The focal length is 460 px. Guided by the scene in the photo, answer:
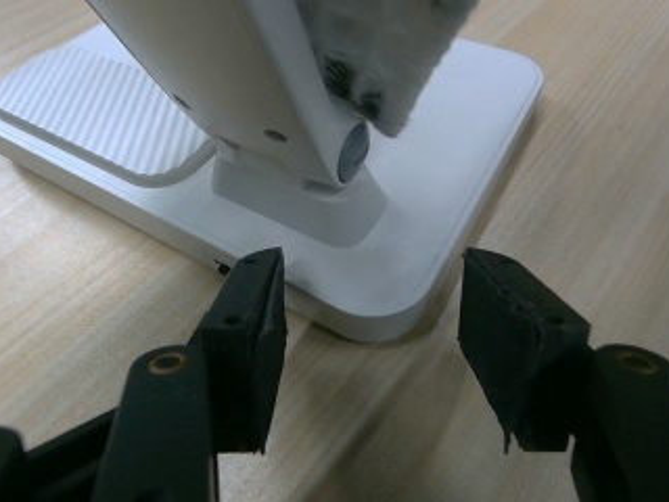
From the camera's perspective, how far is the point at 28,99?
150mm

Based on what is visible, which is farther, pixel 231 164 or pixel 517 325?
pixel 231 164

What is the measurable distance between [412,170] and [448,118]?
0.086 feet

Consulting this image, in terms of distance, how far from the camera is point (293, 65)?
0.243 ft

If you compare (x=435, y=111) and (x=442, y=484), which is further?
(x=435, y=111)

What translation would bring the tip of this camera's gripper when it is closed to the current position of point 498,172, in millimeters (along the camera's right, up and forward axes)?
(38, 31, 20)

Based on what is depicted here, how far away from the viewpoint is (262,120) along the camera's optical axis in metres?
0.090

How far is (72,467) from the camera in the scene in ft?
0.198

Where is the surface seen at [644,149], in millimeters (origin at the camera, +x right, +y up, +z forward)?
(102, 33, 147)

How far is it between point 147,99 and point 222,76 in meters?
0.080

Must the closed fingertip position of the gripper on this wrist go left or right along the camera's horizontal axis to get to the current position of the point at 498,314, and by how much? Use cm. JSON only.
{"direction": "right", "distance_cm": 1.8}

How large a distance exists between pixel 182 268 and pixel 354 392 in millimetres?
62

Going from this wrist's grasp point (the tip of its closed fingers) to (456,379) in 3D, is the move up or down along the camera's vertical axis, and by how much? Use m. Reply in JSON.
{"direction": "down", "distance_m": 0.023}

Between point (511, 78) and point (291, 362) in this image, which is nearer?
point (291, 362)

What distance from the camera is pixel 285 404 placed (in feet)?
0.356

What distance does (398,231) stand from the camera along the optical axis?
0.116 m

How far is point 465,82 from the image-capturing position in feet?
0.498

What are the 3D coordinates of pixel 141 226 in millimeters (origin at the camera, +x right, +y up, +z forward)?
(-59, 7, 139)

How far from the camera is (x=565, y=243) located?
0.422ft

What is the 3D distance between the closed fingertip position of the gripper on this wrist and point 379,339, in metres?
0.015

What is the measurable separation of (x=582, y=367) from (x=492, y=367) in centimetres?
1.7

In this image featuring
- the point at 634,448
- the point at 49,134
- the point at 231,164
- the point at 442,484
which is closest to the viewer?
the point at 634,448

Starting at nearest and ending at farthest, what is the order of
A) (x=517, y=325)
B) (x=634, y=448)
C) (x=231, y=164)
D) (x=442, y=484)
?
(x=634, y=448) < (x=517, y=325) < (x=442, y=484) < (x=231, y=164)

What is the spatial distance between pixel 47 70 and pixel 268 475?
15.4 cm

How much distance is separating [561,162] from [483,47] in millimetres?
52

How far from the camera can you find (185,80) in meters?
0.088

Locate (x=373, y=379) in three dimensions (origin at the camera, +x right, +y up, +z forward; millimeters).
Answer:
(9, -31, 110)
